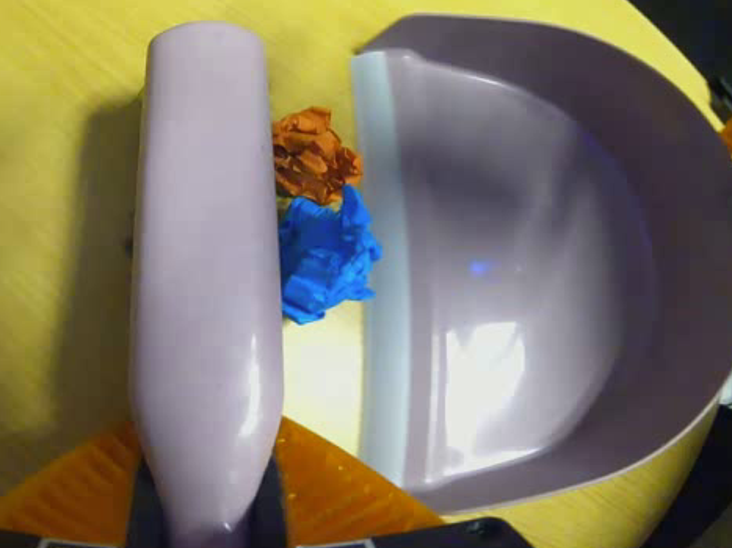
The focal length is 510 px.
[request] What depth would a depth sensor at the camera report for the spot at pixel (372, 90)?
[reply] approx. 20.3 cm
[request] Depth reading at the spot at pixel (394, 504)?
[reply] approx. 10.2 cm
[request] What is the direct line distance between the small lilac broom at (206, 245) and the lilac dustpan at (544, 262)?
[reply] approx. 16.4 cm
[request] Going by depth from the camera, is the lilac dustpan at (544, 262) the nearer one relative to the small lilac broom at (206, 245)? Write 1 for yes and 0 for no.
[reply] 0
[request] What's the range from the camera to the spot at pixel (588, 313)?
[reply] approx. 22.6 cm
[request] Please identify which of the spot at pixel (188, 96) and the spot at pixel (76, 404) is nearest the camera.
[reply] the spot at pixel (188, 96)
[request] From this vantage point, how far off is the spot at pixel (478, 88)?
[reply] approx. 22.6 cm
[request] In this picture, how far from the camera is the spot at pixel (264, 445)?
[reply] approx. 10.5 cm
